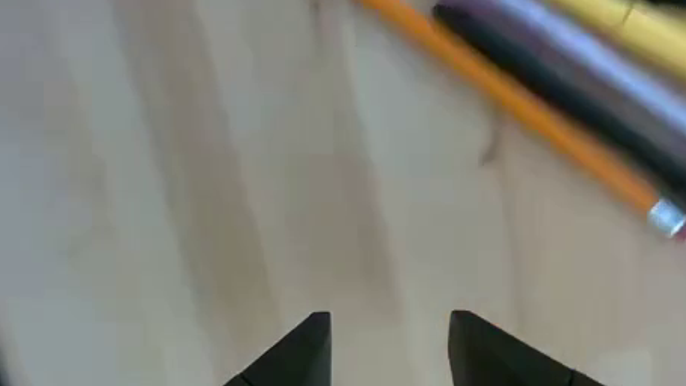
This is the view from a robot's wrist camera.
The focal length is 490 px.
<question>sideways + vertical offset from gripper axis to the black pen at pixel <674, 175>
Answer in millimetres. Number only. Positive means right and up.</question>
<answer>+104, +22</answer>
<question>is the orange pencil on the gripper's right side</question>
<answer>yes</answer>
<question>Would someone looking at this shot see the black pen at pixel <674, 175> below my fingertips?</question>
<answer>no</answer>
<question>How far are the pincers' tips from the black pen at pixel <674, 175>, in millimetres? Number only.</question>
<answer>131</answer>
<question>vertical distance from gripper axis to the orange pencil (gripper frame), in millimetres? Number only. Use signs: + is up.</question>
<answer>+43</answer>
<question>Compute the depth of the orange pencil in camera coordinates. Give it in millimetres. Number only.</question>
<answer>167</answer>
